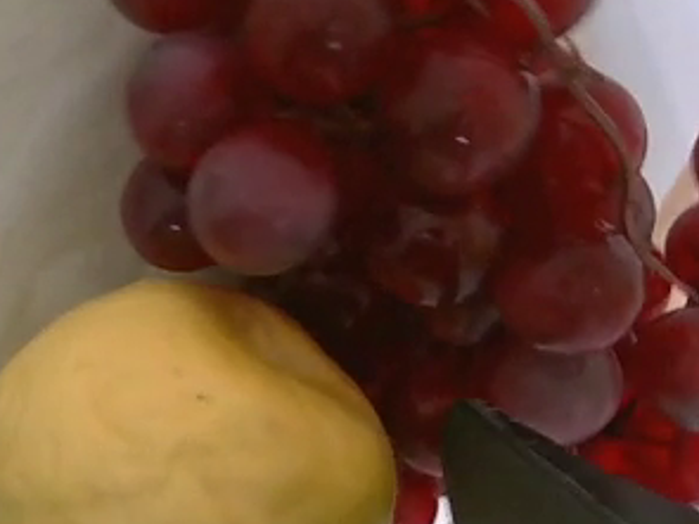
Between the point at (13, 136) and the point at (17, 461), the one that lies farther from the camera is the point at (13, 136).
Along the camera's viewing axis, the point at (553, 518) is eleven centimetres out.
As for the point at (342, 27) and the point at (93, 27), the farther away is the point at (93, 27).
